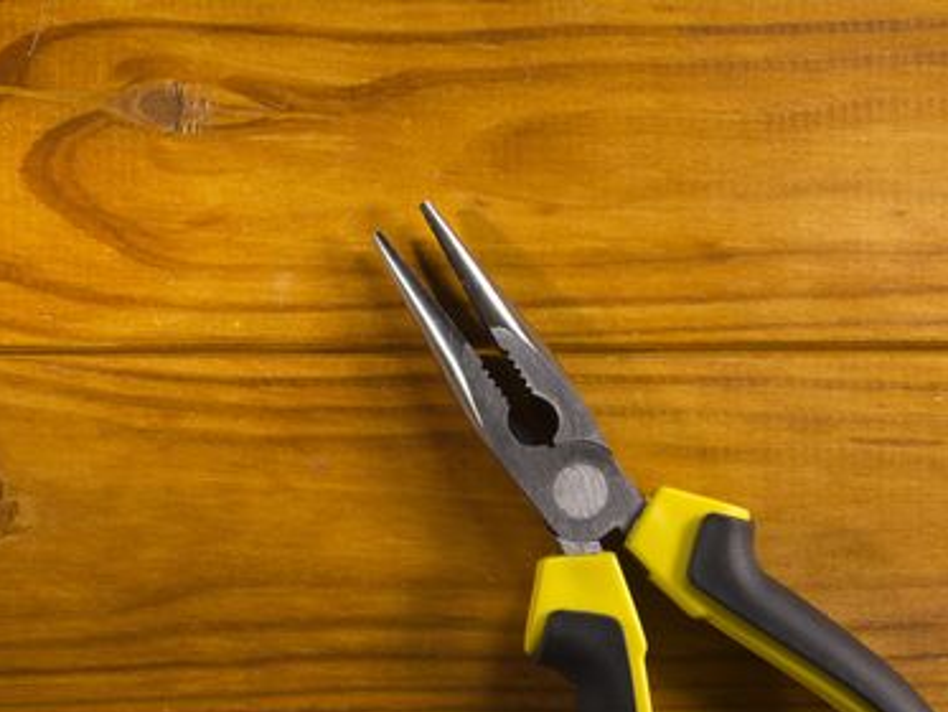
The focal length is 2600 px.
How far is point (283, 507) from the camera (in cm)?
55.4
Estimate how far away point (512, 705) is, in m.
0.55
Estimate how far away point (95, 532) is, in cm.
55.6
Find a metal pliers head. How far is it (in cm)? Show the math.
Location: (524, 405)
Endpoints: (379, 232), (613, 542)
Apparent size = √((613 − 379)² + (542 − 232)²) = 388 px
Real size ≈ 7.8 cm
Distance = focal length × real size ÷ apparent size = 2600 × 7.8 ÷ 388 = 52.3 cm
